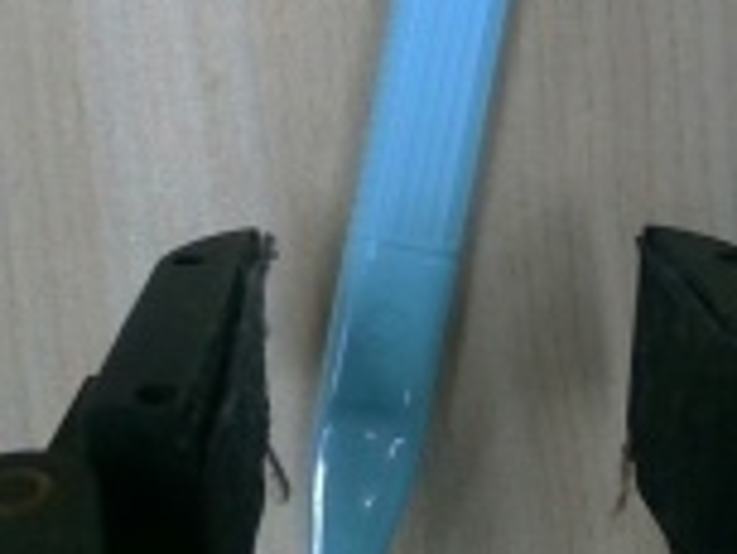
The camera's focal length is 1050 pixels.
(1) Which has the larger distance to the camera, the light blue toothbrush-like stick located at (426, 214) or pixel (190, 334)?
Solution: light blue toothbrush-like stick located at (426, 214)
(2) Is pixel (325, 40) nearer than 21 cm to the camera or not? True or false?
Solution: true
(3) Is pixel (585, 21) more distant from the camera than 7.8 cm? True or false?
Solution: true
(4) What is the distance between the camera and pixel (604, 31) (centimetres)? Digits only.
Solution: 11.7
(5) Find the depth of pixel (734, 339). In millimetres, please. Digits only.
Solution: 78
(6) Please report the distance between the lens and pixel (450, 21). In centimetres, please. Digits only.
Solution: 11.5
